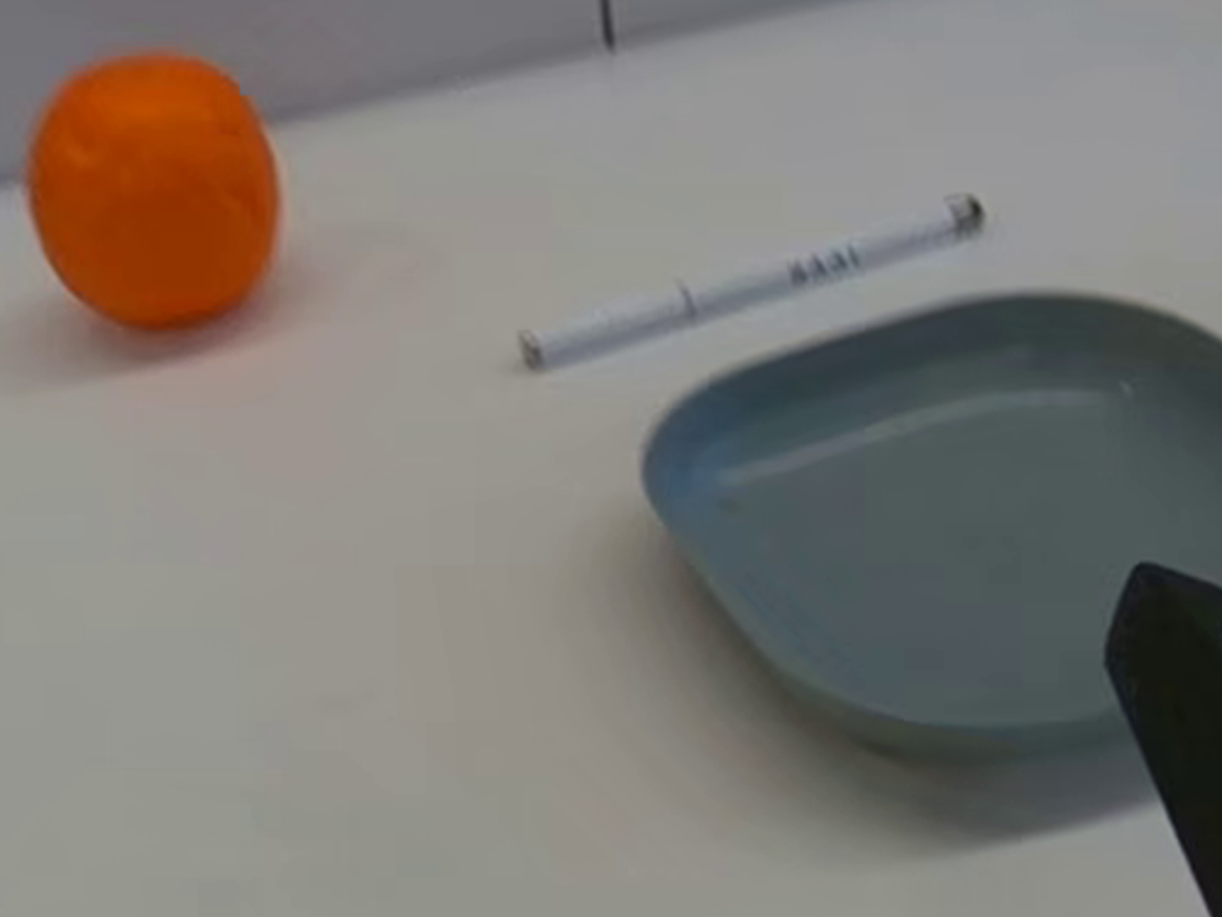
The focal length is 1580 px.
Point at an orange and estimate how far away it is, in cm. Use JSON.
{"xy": [152, 165], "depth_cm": 43.6}
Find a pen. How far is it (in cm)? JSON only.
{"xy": [683, 304], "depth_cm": 43.0}
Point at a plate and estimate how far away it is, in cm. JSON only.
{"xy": [922, 482], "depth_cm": 35.0}
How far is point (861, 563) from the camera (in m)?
0.333
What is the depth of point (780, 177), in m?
0.491
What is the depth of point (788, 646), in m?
0.294
